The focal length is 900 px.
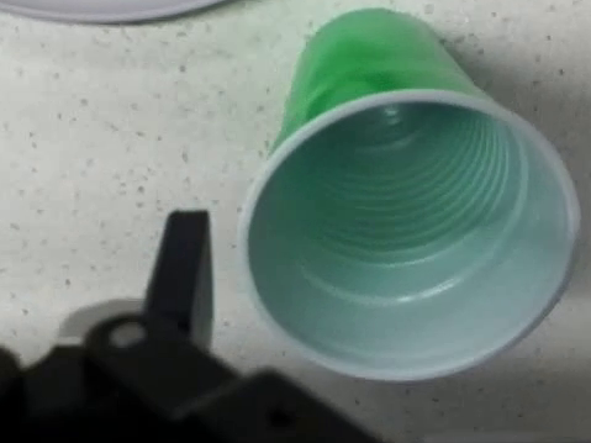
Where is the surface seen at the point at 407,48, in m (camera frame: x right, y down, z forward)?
(0.035, -0.054, 0.276)

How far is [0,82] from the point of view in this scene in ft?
1.131

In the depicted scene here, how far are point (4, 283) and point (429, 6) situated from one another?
0.709 ft

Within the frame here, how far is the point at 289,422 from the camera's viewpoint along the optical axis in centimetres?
9.2

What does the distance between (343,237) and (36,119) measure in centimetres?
13.5

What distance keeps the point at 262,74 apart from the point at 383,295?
10.4 centimetres

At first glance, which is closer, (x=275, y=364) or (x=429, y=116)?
(x=429, y=116)

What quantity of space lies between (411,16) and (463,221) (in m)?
0.083

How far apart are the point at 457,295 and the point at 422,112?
89 mm

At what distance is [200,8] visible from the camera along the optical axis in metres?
0.330

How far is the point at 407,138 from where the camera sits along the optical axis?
345 mm

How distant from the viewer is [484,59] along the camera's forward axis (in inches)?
13.50

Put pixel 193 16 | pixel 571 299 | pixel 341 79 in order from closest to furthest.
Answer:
pixel 341 79 → pixel 193 16 → pixel 571 299

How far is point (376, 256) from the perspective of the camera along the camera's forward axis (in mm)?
307

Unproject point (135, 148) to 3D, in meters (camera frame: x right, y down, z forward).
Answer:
(-0.065, -0.030, 0.361)

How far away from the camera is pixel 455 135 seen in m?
0.325

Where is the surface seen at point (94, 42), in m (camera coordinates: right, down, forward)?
(-0.077, -0.068, 0.337)

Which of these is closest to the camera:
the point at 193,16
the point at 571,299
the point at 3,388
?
the point at 3,388

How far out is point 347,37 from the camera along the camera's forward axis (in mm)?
299

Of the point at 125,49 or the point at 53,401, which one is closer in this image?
the point at 53,401

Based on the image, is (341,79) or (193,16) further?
(193,16)

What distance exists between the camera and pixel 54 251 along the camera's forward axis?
1.265 feet

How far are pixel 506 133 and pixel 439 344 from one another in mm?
67
